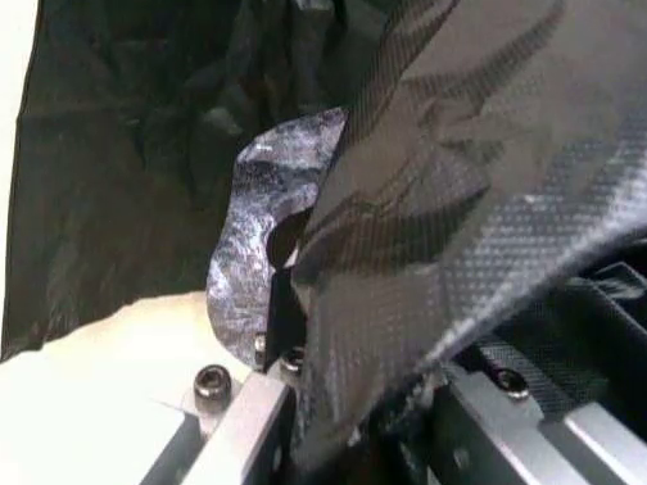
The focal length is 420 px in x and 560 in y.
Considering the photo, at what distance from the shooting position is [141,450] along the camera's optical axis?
2.65 inches

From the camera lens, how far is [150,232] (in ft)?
0.958

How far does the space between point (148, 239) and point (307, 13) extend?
0.160 metres

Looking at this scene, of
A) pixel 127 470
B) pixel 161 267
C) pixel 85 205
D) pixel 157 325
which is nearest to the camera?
pixel 127 470

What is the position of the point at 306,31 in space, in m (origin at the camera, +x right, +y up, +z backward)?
(-0.011, 0.100, -0.266)

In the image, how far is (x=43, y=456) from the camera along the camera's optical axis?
0.383 m

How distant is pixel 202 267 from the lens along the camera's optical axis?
344 mm

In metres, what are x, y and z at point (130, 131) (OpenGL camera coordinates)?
(-0.116, 0.050, -0.244)

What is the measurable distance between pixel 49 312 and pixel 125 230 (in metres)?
0.060

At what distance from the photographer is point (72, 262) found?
9.96 inches

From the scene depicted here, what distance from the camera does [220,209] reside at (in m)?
0.324

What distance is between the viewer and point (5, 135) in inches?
10.25

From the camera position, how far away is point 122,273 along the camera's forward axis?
0.291 meters

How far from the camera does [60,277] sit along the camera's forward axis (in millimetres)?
250

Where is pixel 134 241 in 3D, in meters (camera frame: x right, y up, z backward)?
(-0.134, 0.000, -0.286)

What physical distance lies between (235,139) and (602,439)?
10.30 inches

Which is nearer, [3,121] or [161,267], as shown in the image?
[3,121]

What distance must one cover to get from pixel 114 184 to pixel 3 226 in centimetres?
10.7

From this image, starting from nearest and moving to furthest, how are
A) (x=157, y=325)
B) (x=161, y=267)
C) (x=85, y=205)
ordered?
(x=85, y=205) < (x=161, y=267) < (x=157, y=325)

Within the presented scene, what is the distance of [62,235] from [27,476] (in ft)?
0.876

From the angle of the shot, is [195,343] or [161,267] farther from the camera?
[195,343]

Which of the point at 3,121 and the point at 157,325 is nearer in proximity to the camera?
the point at 3,121

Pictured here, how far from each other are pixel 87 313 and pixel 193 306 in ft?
0.358
